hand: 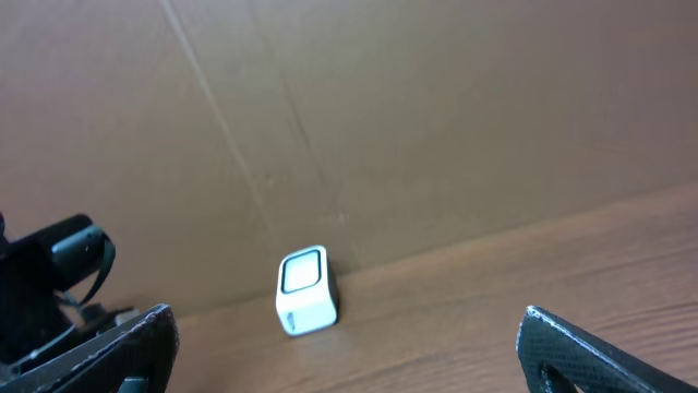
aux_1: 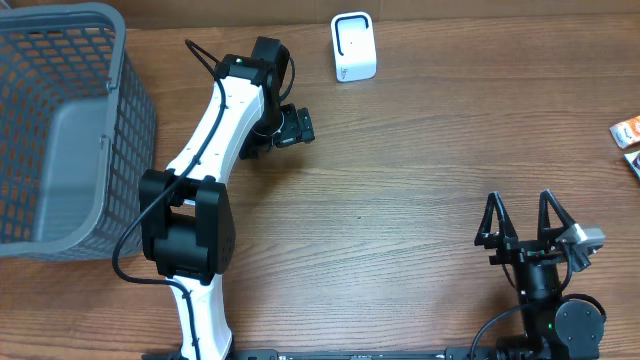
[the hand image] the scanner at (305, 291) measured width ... 0.09 meters.
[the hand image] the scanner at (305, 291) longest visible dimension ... 0.14 meters.
